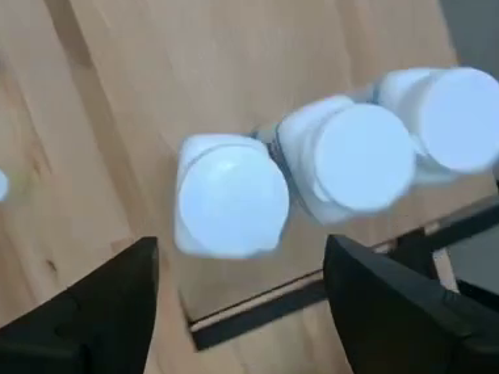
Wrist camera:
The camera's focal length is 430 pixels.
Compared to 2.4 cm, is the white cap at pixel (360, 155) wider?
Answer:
yes
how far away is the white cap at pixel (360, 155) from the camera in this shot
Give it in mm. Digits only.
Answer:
162
